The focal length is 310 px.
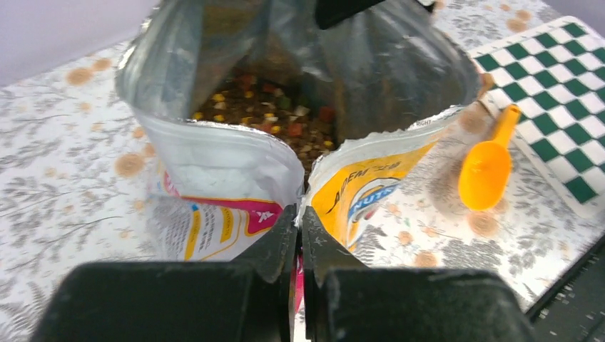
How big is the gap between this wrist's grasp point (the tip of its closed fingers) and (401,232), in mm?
305

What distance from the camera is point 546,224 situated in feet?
1.412

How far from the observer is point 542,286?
0.393m

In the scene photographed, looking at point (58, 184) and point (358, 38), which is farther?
point (58, 184)

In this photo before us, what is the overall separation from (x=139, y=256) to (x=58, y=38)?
0.398 meters

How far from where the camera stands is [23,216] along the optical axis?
402 millimetres

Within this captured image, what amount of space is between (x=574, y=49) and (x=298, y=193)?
0.733 m

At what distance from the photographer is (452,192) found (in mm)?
446

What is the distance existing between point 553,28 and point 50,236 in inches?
36.76

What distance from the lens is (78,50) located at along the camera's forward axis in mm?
525

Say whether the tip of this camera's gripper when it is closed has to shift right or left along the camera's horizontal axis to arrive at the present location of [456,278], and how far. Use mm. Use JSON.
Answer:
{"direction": "right", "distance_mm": 19}

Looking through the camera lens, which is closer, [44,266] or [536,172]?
[44,266]

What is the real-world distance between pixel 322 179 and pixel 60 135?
498mm

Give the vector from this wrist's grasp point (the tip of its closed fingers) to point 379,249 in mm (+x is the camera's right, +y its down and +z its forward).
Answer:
(103, 80, 256)

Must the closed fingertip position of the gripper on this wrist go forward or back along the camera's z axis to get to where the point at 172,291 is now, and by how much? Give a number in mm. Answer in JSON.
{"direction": "back", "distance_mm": 117}

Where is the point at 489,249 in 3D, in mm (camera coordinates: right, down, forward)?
(251, 101, 412)

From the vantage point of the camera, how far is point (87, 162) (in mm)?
439

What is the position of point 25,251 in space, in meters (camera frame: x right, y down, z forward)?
(-0.352, 0.098, 0.383)

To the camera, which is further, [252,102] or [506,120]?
[506,120]

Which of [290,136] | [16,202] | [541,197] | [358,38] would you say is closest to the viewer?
[358,38]

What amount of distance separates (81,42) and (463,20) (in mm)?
714

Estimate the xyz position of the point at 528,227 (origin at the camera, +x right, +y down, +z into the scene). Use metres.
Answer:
(0.316, 0.075, 0.427)

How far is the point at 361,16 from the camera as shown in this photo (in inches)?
8.70

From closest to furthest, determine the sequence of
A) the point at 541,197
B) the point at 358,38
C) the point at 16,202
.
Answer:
the point at 358,38, the point at 16,202, the point at 541,197

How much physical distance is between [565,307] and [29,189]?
2.370 ft

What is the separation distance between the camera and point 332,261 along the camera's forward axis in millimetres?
82

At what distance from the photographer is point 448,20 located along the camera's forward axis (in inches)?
23.94
